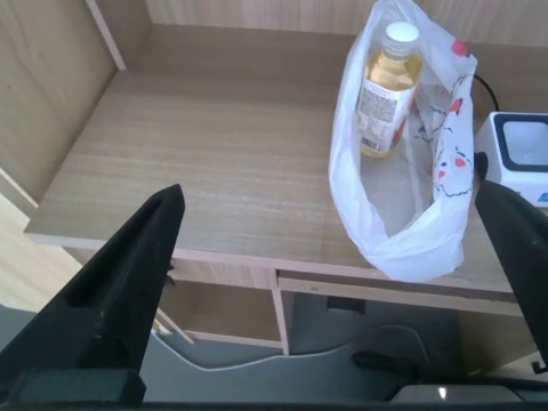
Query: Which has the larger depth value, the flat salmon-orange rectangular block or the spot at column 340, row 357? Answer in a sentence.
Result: I can't spot any flat salmon-orange rectangular block.
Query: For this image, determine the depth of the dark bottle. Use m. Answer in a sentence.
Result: I don't see any dark bottle in this image.
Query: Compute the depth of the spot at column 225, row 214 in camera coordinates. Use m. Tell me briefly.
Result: Looks like 0.474 m.
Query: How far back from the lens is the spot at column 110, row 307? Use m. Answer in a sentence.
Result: I'd say 0.082 m.
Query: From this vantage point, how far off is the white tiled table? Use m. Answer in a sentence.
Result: I can't tell, because I don't see any white tiled table.
